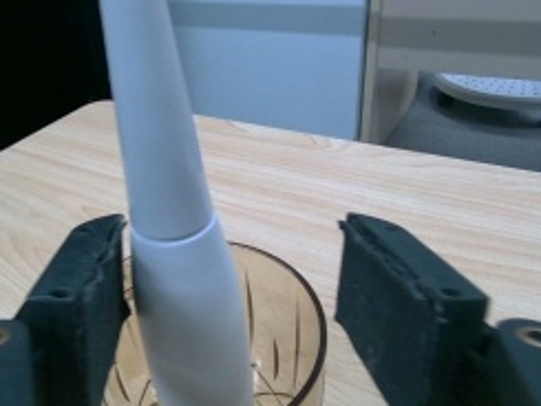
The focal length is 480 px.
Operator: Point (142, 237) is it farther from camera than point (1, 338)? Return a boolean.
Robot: True
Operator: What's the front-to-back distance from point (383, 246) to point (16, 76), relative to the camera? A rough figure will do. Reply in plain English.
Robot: Looks like 118 cm.
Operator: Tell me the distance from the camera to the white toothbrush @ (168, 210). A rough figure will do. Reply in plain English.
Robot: I'd estimate 9 cm.
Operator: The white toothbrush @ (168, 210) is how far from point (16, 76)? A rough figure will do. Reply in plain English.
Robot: Somewhere around 141 cm.
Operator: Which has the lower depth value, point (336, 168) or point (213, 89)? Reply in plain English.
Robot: Looks like point (336, 168).
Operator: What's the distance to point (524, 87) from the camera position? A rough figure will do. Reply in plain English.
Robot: Its depth is about 165 cm.
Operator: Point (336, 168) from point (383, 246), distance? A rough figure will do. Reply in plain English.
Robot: 31 cm or so.
